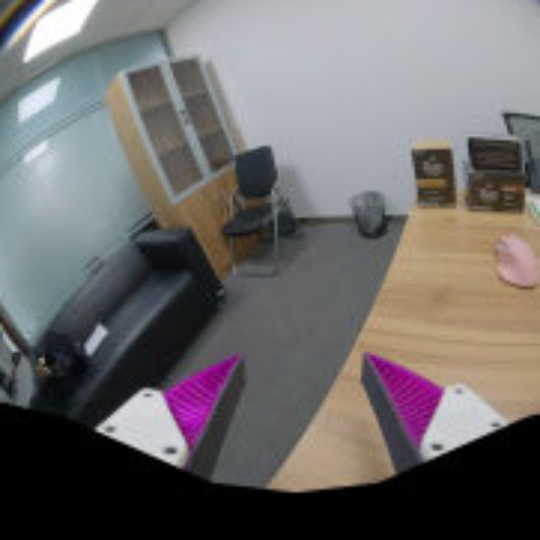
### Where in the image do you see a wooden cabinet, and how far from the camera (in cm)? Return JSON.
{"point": [174, 126], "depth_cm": 162}

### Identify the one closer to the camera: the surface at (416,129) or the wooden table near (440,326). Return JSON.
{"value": "wooden table near (440,326)"}

